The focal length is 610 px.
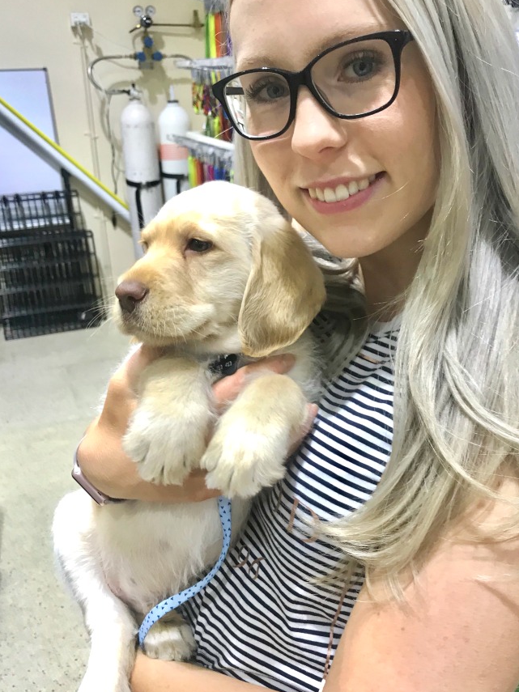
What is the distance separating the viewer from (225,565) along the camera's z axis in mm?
875

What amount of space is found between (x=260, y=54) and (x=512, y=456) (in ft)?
1.72

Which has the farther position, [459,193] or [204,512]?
[204,512]

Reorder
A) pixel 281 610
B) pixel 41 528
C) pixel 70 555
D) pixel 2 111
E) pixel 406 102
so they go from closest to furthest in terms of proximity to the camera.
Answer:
pixel 406 102
pixel 281 610
pixel 70 555
pixel 41 528
pixel 2 111

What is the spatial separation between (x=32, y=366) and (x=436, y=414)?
10.5 ft

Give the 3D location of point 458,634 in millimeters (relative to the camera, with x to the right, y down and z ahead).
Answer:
(197, 285, 594)

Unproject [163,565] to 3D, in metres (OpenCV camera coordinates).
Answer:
(-0.15, 0.35, 0.97)

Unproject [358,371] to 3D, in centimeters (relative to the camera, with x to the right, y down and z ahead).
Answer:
(13, 4, 82)

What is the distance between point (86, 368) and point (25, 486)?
105cm

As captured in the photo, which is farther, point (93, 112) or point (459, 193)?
point (93, 112)

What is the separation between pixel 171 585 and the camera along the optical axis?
3.26 feet

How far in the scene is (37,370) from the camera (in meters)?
3.43

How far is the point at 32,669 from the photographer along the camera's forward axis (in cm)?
174

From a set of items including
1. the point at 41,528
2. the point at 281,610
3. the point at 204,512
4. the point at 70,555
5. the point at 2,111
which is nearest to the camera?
the point at 281,610

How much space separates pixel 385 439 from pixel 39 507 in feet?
6.58

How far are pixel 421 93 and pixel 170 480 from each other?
0.58 metres

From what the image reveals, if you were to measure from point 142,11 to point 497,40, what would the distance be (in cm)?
382

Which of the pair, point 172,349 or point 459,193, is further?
point 172,349

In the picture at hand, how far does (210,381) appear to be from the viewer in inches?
38.0

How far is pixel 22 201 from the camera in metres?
3.93

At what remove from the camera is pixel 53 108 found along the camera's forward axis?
3.92m

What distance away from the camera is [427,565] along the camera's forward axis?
2.07 ft

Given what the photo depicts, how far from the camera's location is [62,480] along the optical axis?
2513mm
